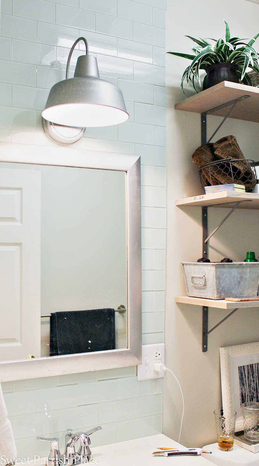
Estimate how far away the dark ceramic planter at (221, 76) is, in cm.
155.3
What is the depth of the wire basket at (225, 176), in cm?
154.9
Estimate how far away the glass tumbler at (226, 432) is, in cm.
157.2
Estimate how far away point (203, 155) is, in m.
1.612
